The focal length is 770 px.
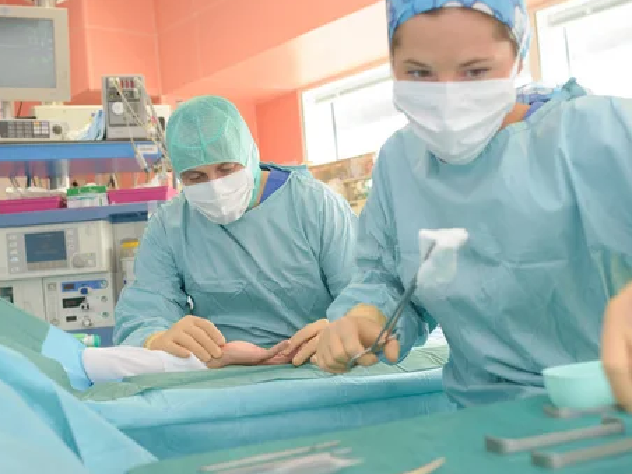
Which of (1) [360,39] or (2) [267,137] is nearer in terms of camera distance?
(1) [360,39]

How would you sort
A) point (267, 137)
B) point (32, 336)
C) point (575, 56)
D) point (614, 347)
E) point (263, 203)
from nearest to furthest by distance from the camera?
point (614, 347) < point (32, 336) < point (263, 203) < point (575, 56) < point (267, 137)

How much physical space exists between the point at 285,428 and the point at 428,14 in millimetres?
728

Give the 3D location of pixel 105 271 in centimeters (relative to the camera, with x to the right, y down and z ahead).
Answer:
(-87, 14, 321)

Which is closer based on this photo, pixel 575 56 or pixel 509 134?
pixel 509 134

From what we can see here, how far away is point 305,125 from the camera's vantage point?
20.3 feet

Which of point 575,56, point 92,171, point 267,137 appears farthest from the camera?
point 267,137

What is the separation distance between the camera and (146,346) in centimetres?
181

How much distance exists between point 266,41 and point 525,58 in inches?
164

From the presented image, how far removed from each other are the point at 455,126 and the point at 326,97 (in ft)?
16.6

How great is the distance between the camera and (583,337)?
1.13m

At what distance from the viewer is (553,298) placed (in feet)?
3.67

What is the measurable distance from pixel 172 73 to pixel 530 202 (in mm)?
5282

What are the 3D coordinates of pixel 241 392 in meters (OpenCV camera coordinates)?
(-0.13, 0.27, 1.35)

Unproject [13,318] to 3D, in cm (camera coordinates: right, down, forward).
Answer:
(-69, 18, 177)

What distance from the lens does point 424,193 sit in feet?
4.05

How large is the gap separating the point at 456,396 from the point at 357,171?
3571 mm

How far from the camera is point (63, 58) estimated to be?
11.8 ft

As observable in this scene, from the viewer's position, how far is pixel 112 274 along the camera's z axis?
10.7 ft

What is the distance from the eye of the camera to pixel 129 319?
6.79 ft

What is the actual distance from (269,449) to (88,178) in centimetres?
386

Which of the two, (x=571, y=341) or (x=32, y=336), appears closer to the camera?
(x=571, y=341)

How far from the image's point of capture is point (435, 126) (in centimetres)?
113
